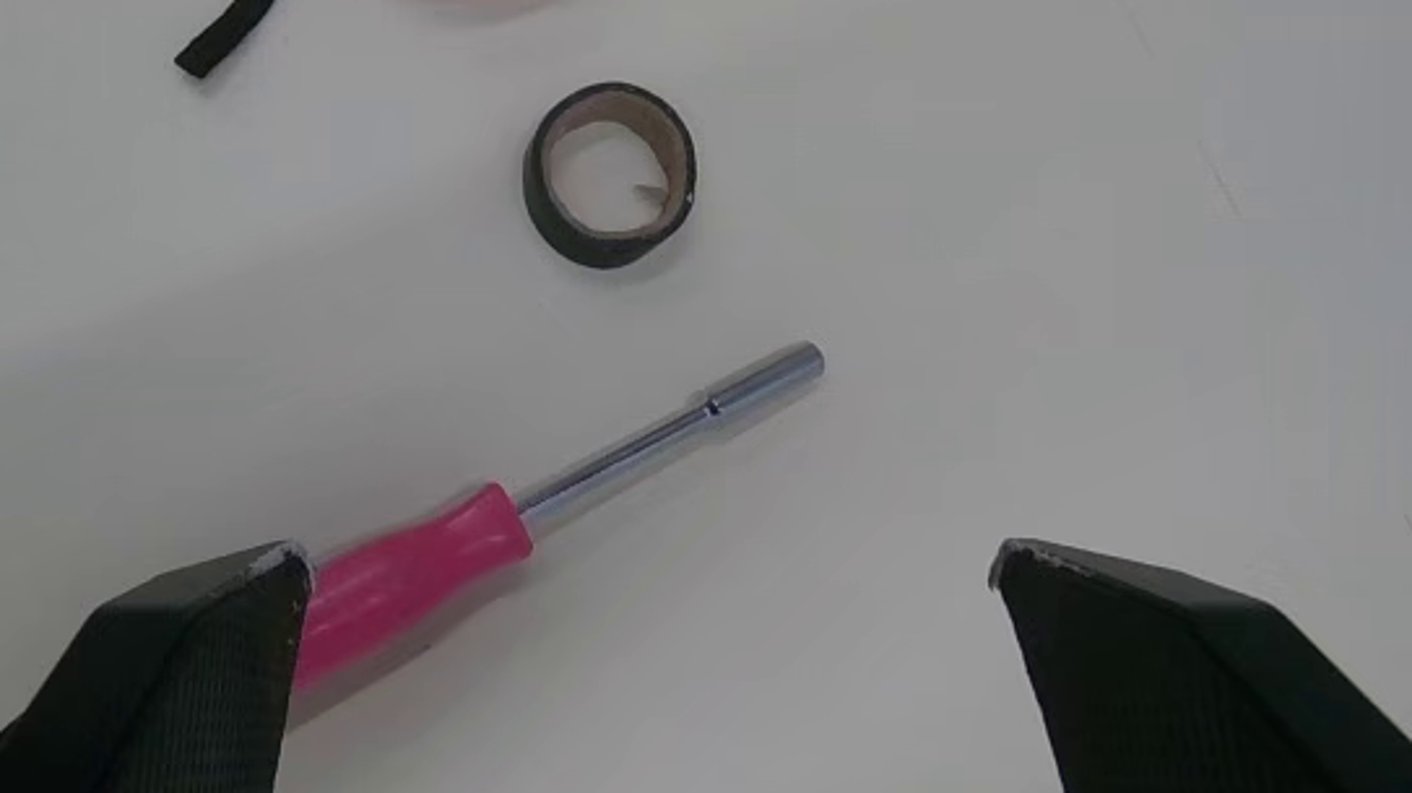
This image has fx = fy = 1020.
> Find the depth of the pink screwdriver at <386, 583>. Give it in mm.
206mm
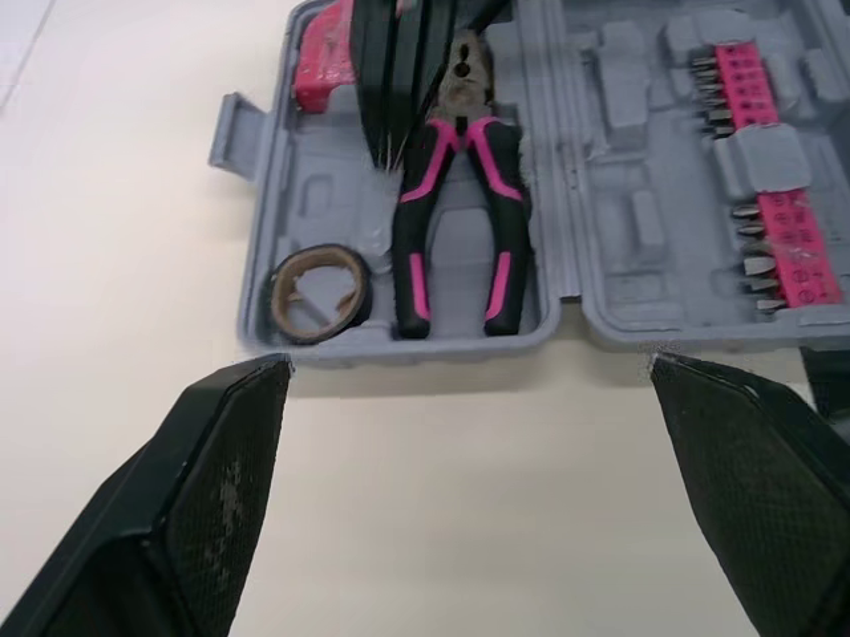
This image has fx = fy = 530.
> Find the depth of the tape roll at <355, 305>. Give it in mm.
200mm
